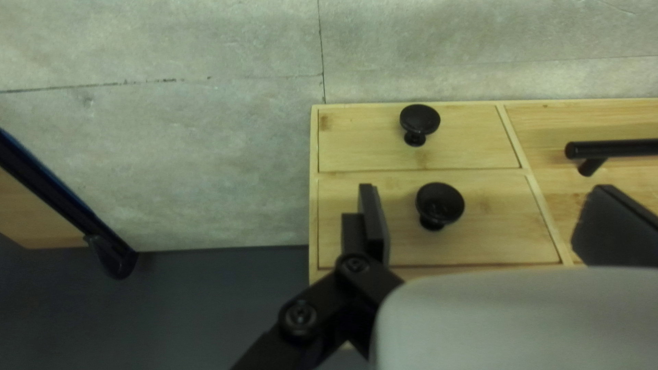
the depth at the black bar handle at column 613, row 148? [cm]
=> ~26 cm
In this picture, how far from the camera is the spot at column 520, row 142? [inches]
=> ~12 in
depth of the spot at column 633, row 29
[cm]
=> ~28 cm
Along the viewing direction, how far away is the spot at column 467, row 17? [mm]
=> ~266 mm
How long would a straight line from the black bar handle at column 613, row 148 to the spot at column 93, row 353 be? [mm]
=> ~652 mm
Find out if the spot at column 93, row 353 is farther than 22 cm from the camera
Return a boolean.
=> True
